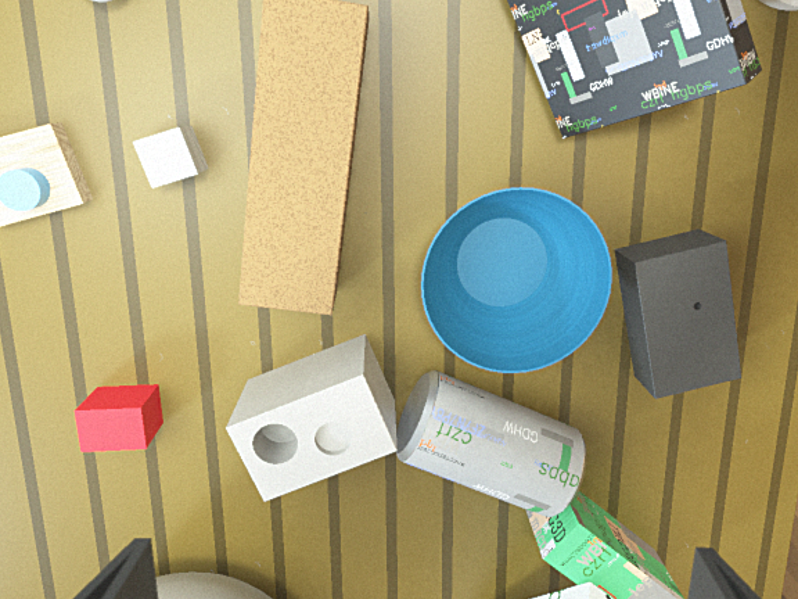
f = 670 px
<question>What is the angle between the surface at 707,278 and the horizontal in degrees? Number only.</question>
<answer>0</answer>
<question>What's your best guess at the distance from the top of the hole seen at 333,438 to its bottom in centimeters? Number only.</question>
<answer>0.5</answer>
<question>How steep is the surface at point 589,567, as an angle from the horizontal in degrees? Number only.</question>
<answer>0</answer>
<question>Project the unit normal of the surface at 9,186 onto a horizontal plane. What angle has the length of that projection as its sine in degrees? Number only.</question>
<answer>0</answer>
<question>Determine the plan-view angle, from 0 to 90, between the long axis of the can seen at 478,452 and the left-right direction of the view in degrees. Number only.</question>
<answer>25</answer>
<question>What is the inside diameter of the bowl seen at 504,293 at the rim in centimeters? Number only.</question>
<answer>11.9</answer>
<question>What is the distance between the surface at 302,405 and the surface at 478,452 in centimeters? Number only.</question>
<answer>11.9</answer>
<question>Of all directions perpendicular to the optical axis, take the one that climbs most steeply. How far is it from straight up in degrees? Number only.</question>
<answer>73</answer>
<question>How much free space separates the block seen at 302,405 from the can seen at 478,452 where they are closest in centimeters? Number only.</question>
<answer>0.8</answer>
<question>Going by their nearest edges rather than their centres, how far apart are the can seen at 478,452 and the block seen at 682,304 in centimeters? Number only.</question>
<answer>5.7</answer>
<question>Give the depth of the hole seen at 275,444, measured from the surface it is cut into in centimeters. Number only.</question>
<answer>2.7</answer>
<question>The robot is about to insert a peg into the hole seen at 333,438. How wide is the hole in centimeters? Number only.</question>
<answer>2.3</answer>
